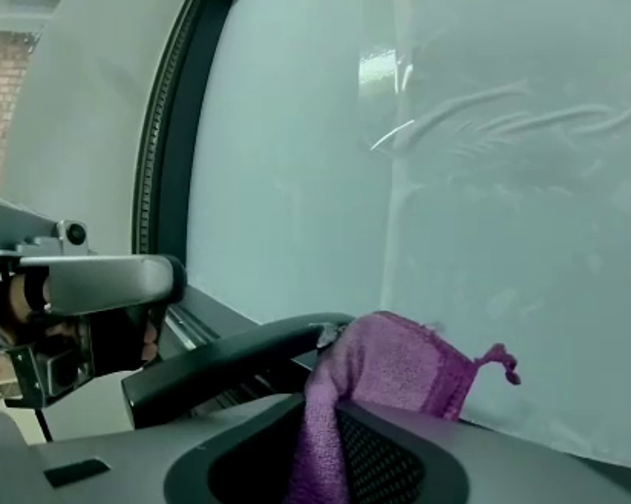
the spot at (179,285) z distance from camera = 4.6in.
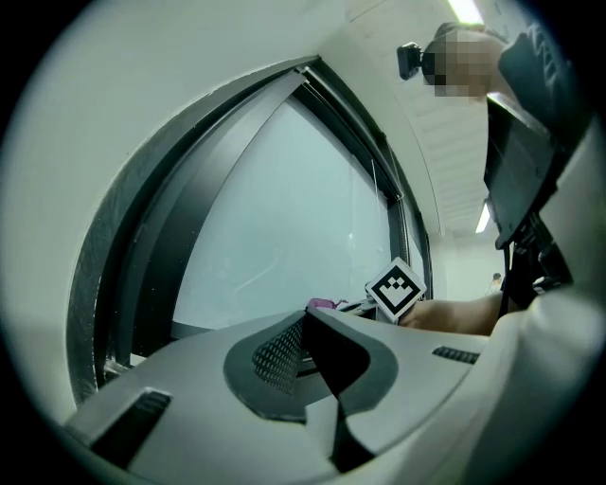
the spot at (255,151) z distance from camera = 10.3in.
